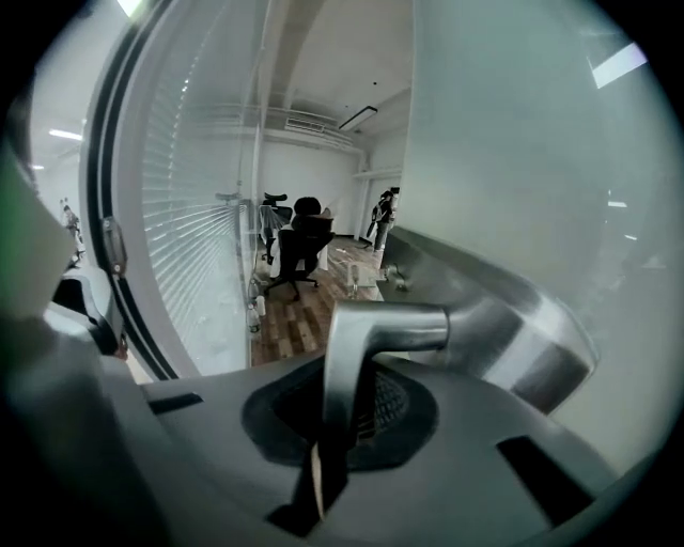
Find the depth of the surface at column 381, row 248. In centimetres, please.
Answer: I'd estimate 423.1 centimetres.
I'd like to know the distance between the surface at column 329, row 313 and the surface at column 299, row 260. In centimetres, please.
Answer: Around 63.9 centimetres, point to point.
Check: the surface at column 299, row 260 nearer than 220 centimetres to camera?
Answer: yes
